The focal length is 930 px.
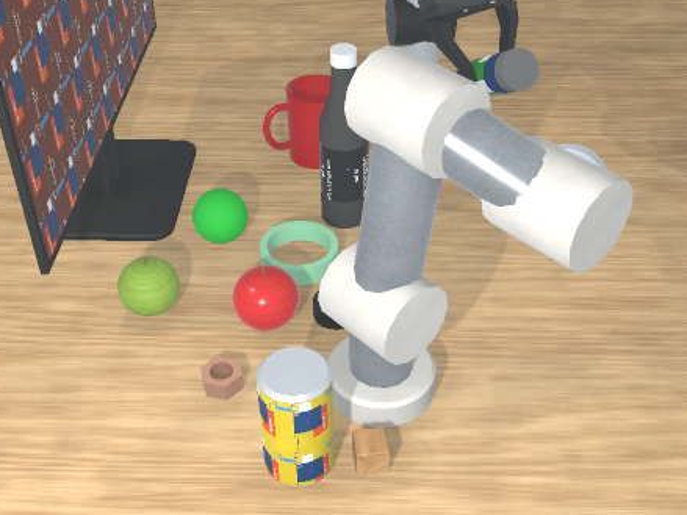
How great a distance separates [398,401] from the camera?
2.927 feet

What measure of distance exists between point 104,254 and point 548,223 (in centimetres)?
60.2

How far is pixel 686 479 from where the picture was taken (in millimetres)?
860

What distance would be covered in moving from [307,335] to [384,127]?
1.094 ft

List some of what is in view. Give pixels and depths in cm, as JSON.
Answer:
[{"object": "monitor", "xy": [71, 32], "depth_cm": 99.7}, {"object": "nut", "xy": [219, 370], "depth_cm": 96.0}, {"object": "bottle", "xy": [506, 71], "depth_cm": 93.3}]

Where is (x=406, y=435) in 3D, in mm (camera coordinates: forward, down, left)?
(904, 173, -61)

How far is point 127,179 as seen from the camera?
1.228 meters

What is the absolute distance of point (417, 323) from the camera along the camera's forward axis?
2.782 feet

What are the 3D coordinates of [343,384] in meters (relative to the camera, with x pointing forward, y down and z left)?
(0.909, 0.124, 0.000)

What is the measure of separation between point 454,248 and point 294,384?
15.58 inches

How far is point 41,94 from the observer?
91.3cm

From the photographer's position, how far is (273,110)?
3.992ft

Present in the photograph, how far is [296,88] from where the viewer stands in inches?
49.34

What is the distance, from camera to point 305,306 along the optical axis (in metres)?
1.048
